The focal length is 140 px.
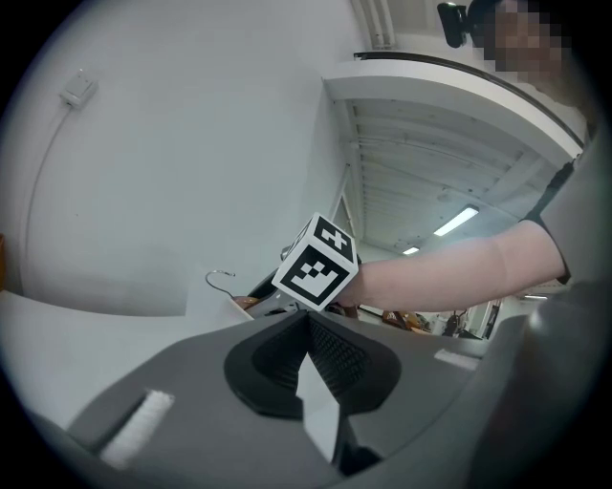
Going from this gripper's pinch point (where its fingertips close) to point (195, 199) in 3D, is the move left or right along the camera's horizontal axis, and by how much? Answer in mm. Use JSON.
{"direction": "left", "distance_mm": 415}

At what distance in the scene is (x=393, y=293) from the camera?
0.554 ft

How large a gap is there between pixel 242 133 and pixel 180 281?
672 mm

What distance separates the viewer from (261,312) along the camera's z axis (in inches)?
7.76

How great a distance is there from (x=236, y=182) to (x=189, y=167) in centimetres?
21.3

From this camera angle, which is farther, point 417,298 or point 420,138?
point 420,138

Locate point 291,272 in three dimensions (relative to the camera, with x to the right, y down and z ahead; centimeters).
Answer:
(-1.5, 2.9, 14.0)

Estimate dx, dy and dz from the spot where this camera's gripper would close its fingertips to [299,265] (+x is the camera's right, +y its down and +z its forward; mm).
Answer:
(-14, -31, 28)

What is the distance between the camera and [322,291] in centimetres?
14.5

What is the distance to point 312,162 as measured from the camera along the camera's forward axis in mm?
1077

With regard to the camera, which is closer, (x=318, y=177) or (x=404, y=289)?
(x=404, y=289)

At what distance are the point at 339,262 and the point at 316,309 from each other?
0.205ft

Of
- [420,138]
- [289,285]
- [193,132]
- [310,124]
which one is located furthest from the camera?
[420,138]

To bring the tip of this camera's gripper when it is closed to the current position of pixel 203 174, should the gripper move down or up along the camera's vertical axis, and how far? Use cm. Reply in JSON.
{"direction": "up", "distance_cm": 30.9}

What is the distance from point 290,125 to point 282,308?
38.02 inches

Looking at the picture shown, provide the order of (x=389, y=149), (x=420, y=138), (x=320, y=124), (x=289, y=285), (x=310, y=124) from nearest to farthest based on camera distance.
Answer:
(x=289, y=285) < (x=310, y=124) < (x=320, y=124) < (x=420, y=138) < (x=389, y=149)

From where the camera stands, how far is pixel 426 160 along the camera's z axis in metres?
1.365

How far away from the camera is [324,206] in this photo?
5.304 ft

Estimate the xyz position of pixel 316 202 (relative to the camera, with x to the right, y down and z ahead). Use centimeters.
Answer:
(10.9, -39.8, 138.9)

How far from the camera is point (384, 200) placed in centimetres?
270.0

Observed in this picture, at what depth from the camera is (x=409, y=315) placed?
14.364 feet

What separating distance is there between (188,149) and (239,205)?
32.1 centimetres

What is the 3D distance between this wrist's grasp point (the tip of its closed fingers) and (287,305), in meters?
0.076

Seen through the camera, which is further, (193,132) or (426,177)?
(426,177)

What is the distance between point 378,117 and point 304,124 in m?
1.007

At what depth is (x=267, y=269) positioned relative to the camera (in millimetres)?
978

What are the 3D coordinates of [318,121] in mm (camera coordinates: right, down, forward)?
(104, -976, 953)
